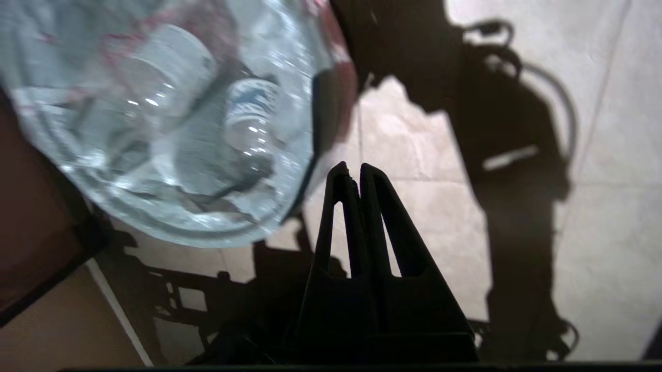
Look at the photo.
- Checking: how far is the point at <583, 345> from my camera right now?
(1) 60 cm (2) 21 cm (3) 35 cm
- (1)
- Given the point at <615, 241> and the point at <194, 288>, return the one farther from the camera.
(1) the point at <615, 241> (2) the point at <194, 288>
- (2)
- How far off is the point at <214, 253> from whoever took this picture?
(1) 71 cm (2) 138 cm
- (1)
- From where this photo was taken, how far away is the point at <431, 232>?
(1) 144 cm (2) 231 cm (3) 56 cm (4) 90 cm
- (3)
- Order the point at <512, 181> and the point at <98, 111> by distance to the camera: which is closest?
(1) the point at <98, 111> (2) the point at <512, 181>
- (1)
